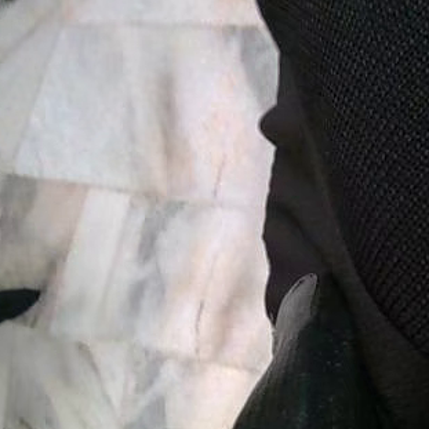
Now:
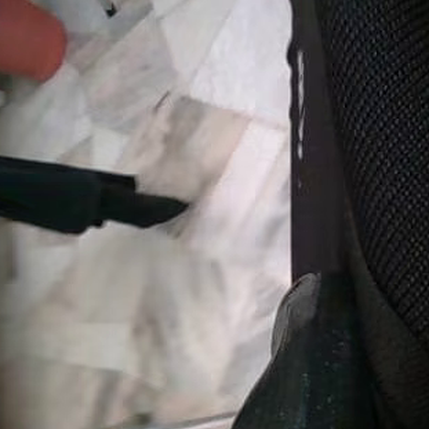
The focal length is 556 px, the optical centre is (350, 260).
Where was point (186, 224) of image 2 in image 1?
[42, 309]
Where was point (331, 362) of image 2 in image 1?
on the gripper
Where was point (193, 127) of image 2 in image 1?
[28, 205]
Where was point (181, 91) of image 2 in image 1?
[5, 169]
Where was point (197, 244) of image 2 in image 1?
[59, 328]
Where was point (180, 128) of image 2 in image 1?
[12, 209]
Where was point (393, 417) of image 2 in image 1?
on the gripper
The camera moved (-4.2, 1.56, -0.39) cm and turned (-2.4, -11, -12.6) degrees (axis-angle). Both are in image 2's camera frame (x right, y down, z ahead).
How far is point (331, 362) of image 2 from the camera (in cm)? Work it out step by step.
In image 1: it moves with the camera, so can't triangulate
Depth ~ 6.1 cm
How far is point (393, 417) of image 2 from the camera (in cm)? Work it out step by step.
In image 1: it moves with the camera, so can't triangulate
Depth ~ 6.3 cm
